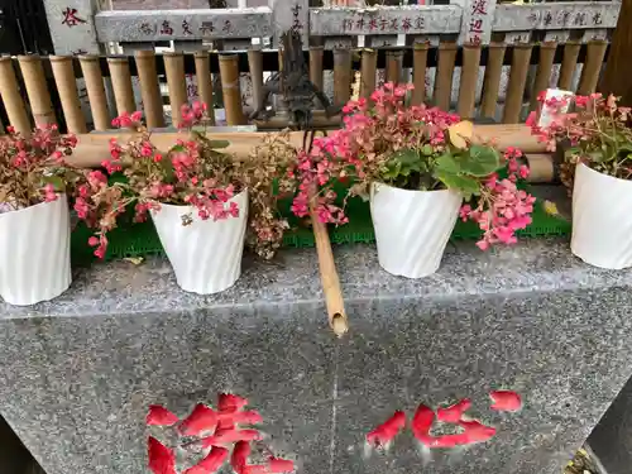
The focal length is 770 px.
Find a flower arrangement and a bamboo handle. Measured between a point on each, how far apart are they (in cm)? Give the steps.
Flower arrangement: at (413, 163), depth: about 106.2 cm
Bamboo handle: at (329, 278), depth: about 108.4 cm
Gap across the image: about 19.9 cm
Depth gap = 108.4 - 106.2 = 2.2 cm
Distance = sqrt(gap across the image^2 + depth gap^2) = sqrt(19.9^2 + 2.2^2) = 20.0 cm
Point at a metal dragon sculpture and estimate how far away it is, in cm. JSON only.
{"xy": [293, 87], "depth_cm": 150.2}
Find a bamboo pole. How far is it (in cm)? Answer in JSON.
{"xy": [245, 143], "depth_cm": 129.7}
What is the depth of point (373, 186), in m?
1.083
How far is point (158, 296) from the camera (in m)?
1.123
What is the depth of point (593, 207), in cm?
110.9
